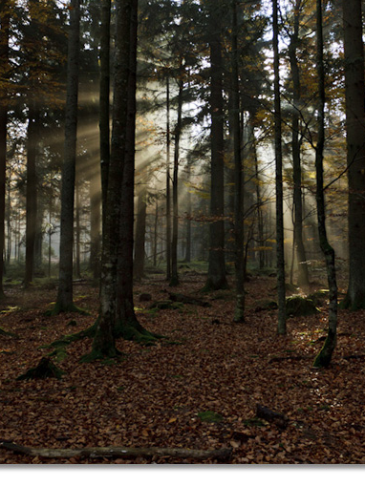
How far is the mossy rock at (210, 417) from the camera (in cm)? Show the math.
Edges: (197, 414), (223, 419)
Physical size ≈ 34.3 cm
Size in the image = sqrt((223 - 197)^2 + (419 - 414)^2) = 26 px
Focal length ≈ 400 px
Depth = focal length * physical size / size in the image = 400 * 34.3 / 26 = 527.7 cm
